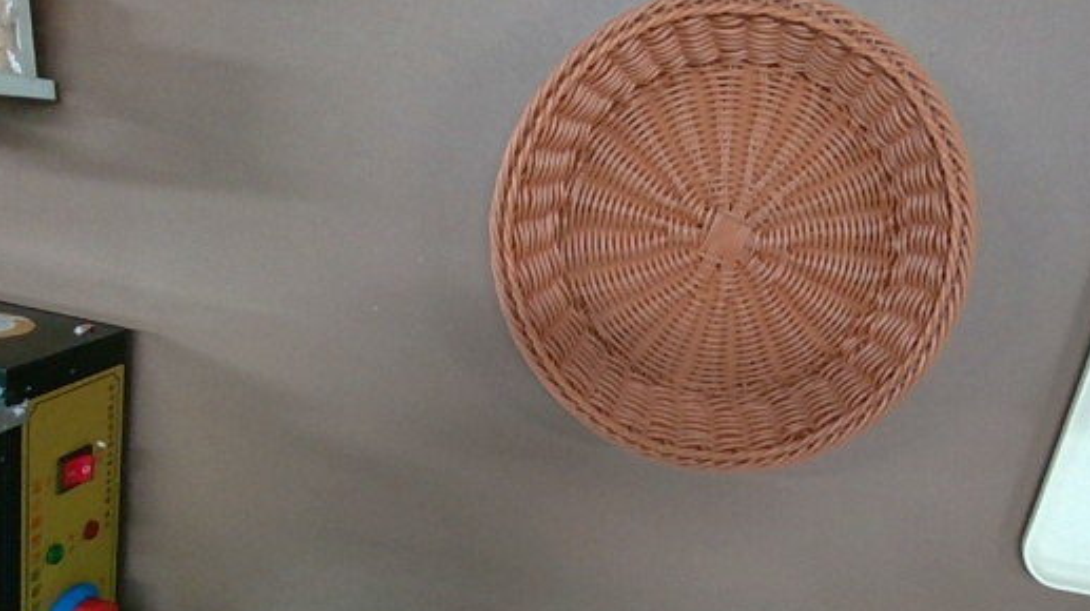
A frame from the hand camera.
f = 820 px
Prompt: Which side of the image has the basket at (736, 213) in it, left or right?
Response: right

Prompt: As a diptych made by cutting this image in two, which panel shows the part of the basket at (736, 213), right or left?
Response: right

